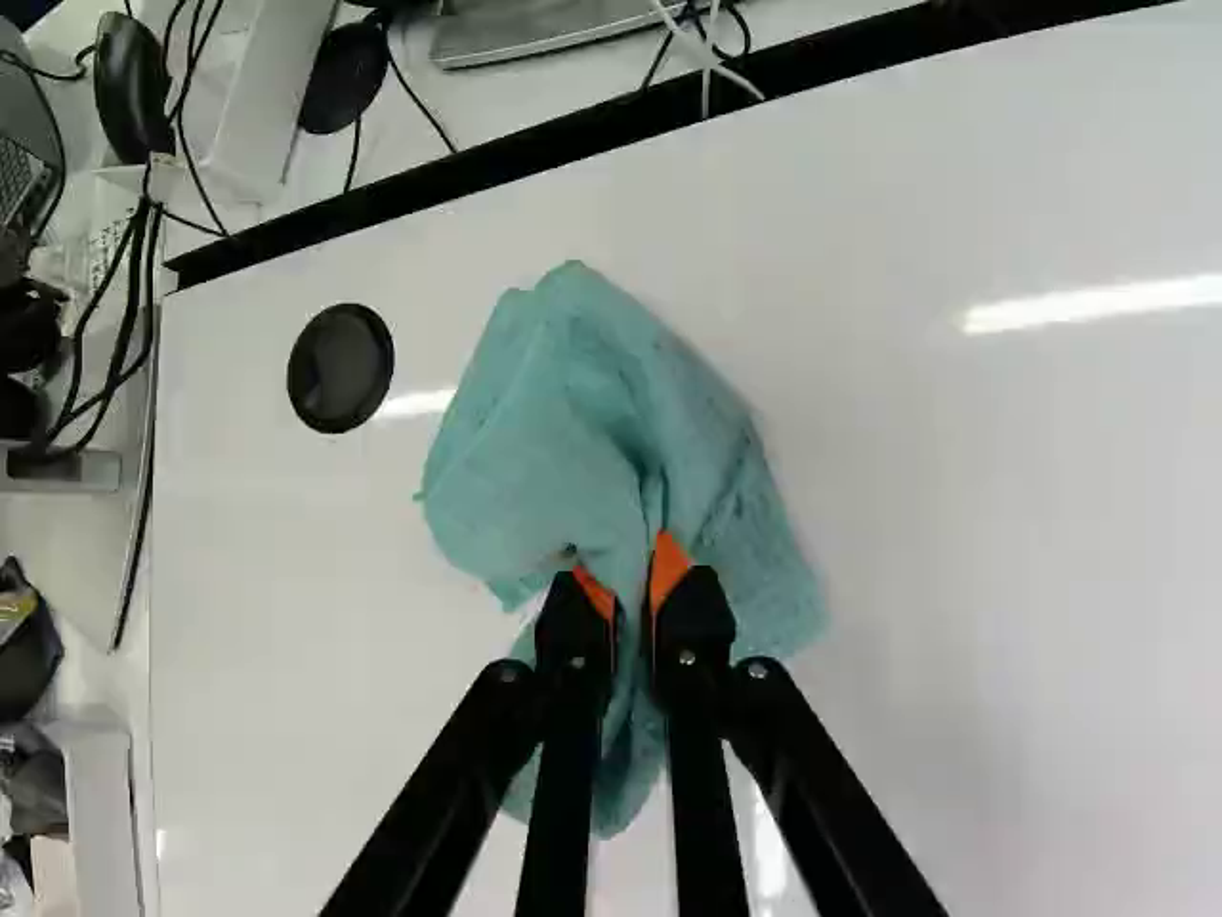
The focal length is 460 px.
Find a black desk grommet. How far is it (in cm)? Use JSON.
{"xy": [340, 369], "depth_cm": 30.6}
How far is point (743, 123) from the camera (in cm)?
24.8
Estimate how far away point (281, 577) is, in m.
0.305
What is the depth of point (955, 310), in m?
0.212
